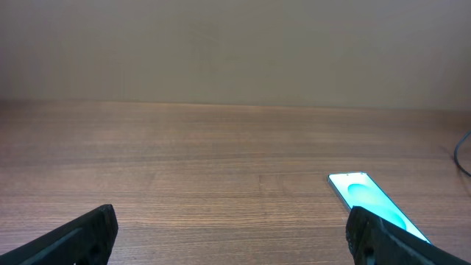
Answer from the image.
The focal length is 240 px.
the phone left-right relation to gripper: right
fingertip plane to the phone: 20.9 cm
